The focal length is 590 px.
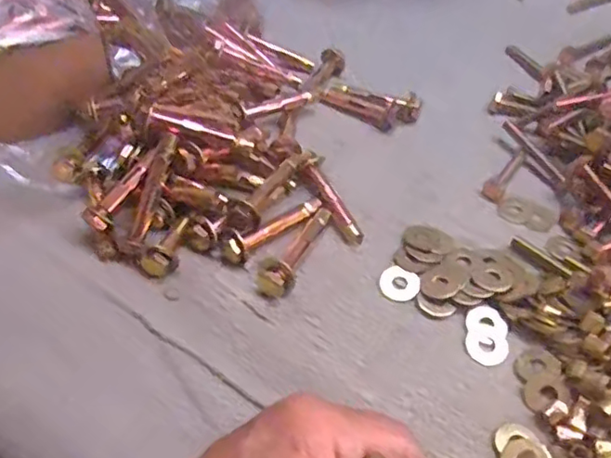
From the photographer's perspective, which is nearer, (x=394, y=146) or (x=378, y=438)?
(x=378, y=438)

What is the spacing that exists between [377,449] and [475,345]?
0.370 ft

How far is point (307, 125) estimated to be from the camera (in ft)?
1.27

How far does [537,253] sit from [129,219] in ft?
0.74

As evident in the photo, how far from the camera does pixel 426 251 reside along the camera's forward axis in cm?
33.2

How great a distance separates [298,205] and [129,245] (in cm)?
9.6

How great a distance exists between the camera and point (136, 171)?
31.9 centimetres

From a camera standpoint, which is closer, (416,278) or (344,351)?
(344,351)

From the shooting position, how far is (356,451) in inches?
7.92

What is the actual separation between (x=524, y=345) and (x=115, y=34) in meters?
0.31

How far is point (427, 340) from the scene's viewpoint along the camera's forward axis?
0.30m

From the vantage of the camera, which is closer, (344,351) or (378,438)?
(378,438)

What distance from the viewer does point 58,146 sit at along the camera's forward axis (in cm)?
33.5

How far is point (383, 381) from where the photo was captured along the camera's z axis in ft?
0.92

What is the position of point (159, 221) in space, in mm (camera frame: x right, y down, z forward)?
(-78, -4, 315)

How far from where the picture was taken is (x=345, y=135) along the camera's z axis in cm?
39.0

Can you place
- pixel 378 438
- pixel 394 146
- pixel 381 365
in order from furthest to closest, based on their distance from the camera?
pixel 394 146 > pixel 381 365 > pixel 378 438

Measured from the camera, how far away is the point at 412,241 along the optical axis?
336 mm

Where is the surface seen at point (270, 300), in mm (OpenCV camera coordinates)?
(-18, 37, 301)

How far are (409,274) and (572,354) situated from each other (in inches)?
3.48

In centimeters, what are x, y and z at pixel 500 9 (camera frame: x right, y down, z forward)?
(17.1, -19.2, 51.9)

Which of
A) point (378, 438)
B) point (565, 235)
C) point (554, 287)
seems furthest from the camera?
point (565, 235)

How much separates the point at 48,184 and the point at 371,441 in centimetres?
22.0
